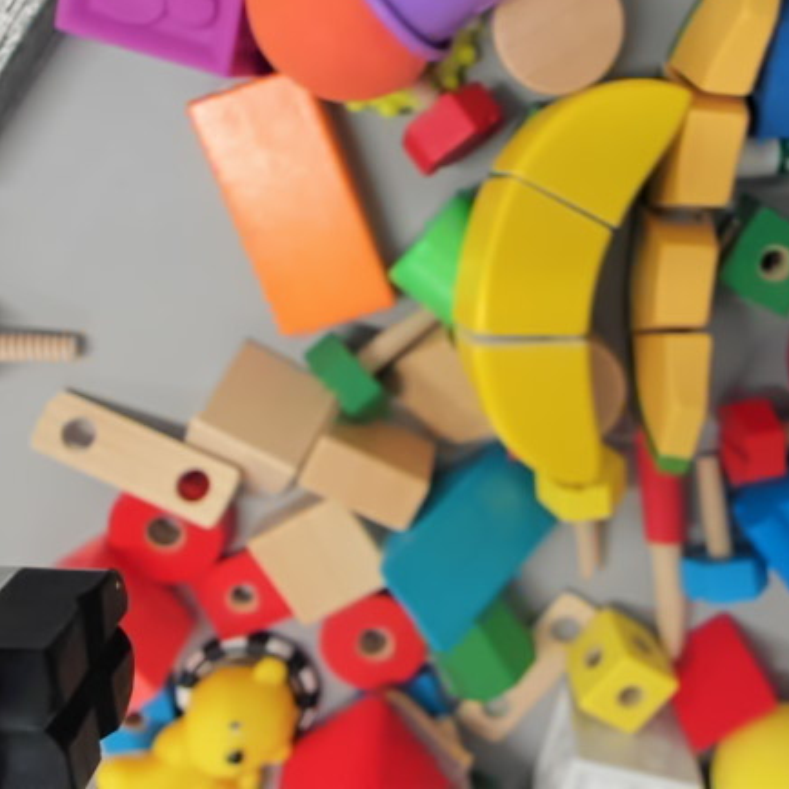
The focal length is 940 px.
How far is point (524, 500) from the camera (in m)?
0.38
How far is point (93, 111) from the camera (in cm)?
35.0
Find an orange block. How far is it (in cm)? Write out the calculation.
Pixel: (269, 139)
Endpoints: (237, 226), (352, 179)
Span in the image = √((352 − 237)² + (226 − 179)²) = 124 px
Actual span ≈ 4.4 cm
Distance = focal length × actual span / span in the image = 940 × 4.4 / 124 = 33.4 cm
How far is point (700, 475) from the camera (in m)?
0.38
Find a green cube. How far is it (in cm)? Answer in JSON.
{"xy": [779, 257], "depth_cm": 33.9}
